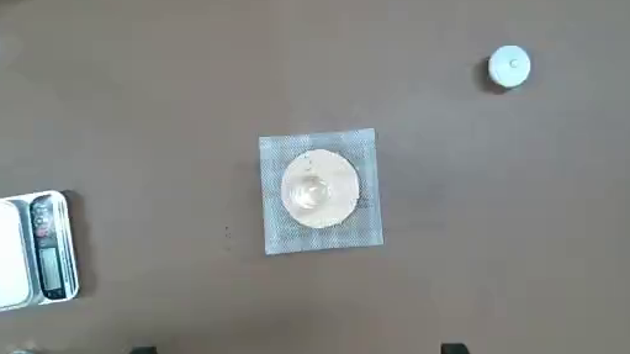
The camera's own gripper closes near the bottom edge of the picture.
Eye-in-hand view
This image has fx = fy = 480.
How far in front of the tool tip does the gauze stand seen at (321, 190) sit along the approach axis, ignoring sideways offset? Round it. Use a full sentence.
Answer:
The gauze stand seen at (321, 190) lies ahead of the gripper tips, along the gripper axis, by 35 centimeters.
